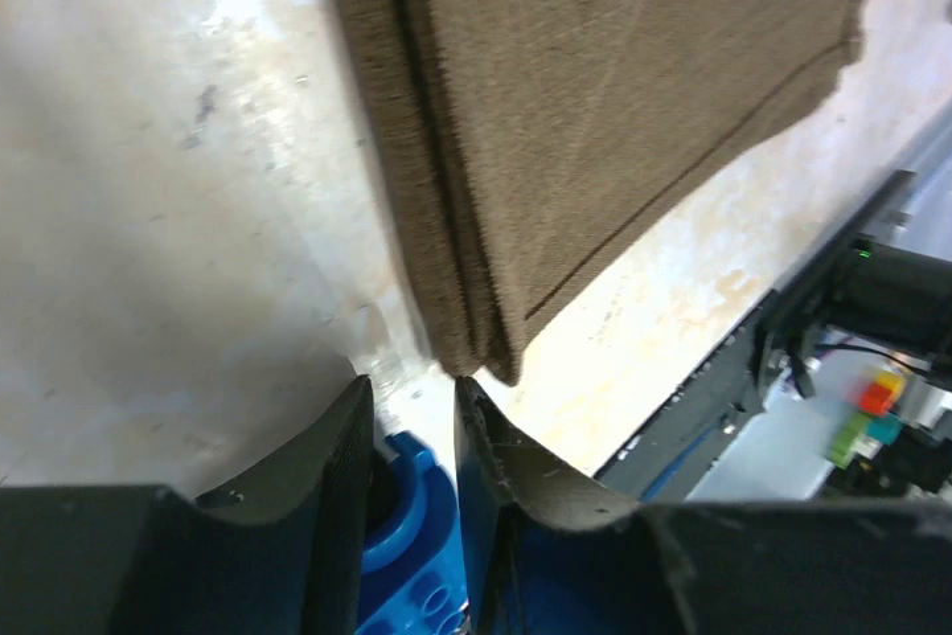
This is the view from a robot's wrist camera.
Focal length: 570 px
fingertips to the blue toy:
43 millimetres
